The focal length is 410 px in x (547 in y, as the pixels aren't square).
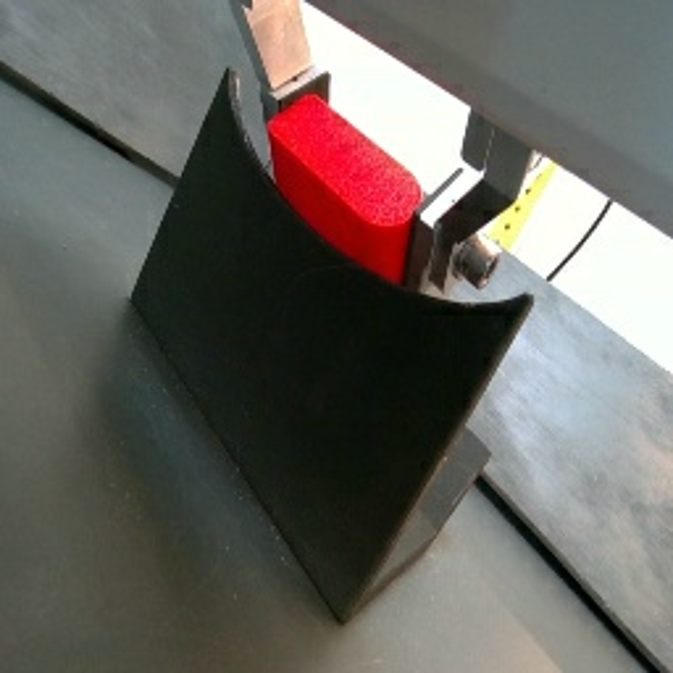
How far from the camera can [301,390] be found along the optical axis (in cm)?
11.7

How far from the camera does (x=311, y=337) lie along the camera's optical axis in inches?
4.58

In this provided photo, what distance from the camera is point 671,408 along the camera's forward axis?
0.338 m

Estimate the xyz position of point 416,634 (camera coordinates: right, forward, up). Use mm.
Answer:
(26, 119, -65)

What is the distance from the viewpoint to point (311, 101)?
0.421 ft

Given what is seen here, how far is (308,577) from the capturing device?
0.357 feet

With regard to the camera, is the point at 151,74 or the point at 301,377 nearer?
the point at 301,377

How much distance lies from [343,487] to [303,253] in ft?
0.166

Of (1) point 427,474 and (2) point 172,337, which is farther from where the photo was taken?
(2) point 172,337

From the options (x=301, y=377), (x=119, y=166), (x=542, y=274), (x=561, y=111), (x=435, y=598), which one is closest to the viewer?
(x=561, y=111)

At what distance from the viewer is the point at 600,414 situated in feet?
1.088

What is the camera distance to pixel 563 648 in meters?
0.184

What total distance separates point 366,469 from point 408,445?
12 mm

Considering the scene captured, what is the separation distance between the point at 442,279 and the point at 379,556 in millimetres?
56

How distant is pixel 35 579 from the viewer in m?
0.064

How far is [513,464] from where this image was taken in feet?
0.993

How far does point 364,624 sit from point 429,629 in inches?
1.16

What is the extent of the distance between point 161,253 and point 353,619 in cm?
11.4

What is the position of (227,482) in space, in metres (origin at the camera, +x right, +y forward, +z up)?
(-0.028, 0.115, -0.030)

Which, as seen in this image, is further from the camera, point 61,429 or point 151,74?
point 151,74

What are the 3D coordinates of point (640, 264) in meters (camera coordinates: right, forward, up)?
(0.352, 0.461, 0.064)

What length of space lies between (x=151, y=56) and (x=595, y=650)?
454 mm

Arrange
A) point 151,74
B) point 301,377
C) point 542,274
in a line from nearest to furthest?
1. point 301,377
2. point 151,74
3. point 542,274
